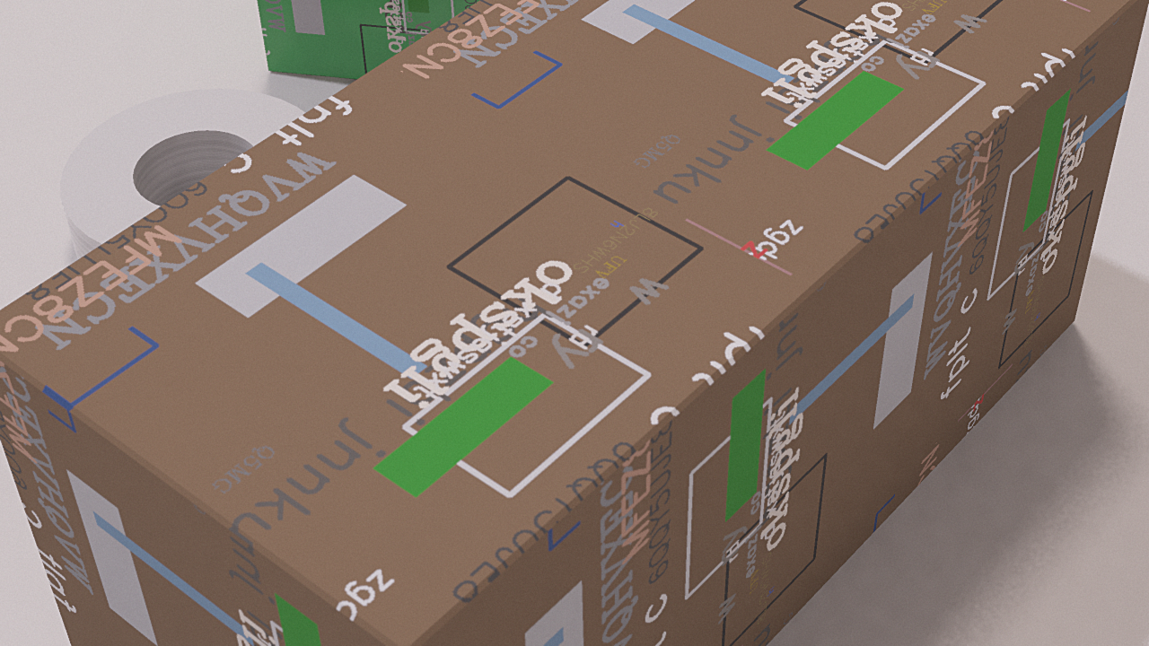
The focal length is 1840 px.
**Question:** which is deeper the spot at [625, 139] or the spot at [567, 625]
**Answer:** The spot at [625, 139].

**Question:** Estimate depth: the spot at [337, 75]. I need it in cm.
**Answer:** 52.3 cm.

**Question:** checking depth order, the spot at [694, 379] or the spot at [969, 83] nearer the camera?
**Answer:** The spot at [694, 379].

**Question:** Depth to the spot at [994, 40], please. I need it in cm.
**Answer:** 36.6 cm.

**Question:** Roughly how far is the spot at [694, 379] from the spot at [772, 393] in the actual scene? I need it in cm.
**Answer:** 2.7 cm.

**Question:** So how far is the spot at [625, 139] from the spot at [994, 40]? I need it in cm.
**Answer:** 8.0 cm.

